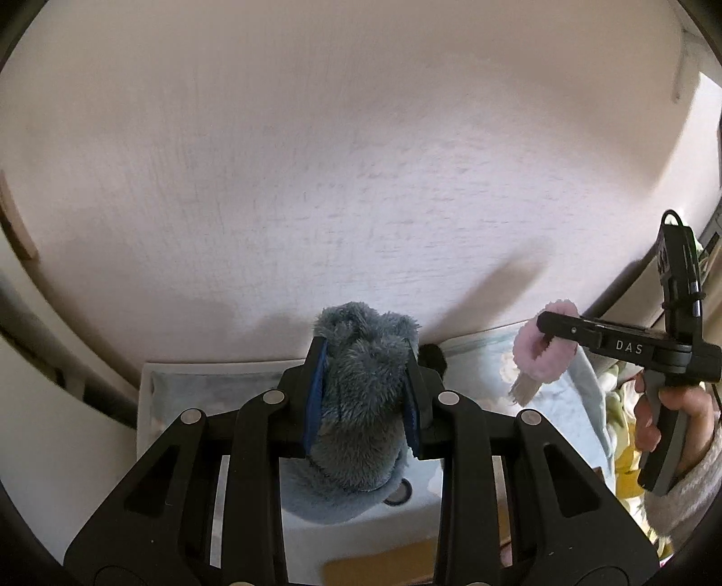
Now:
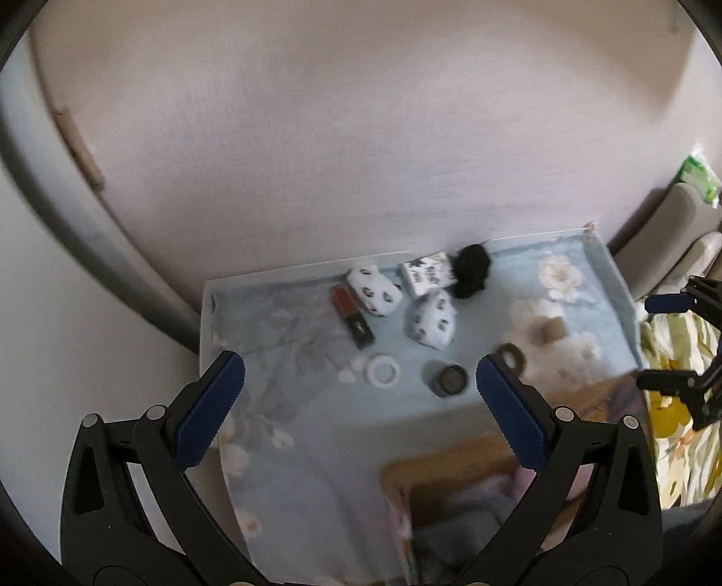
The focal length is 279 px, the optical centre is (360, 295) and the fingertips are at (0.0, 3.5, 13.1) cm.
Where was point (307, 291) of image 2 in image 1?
[248, 387]
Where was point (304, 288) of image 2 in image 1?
[246, 384]
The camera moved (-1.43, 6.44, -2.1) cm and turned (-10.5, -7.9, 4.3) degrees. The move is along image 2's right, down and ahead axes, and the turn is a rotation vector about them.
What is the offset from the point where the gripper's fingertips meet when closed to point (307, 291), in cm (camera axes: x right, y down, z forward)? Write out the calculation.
Match in image 1: (248, 387)
Lens distortion: too large to triangulate
Estimated depth ≈ 35.2 cm
Right of the camera ≈ -6.9 cm
Down from the camera ≈ -0.5 cm
From the fingertips = (right, down, depth) − fingertips = (-6.9, -0.5, 35.2) − (0.0, 3.5, 13.1) = (-6.9, -4.0, 22.1) cm
Is that point where the fingertips would close? no
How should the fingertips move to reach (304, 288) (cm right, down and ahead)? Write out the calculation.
Match in image 1: (246, 384)
Lens distortion: too large to triangulate
Estimated depth ≈ 35.4 cm
Right of the camera = (x − centre x) × depth / focal length = (304 − 360) × 35.4 / 279 = -7.1 cm
Down from the camera = (y − centre y) × depth / focal length = (288 − 295) × 35.4 / 279 = -0.9 cm
From the fingertips = (right, down, depth) − fingertips = (-7.1, -0.9, 35.4) − (0.0, 3.5, 13.1) = (-7.1, -4.4, 22.3) cm
Is that point where the fingertips would close? no
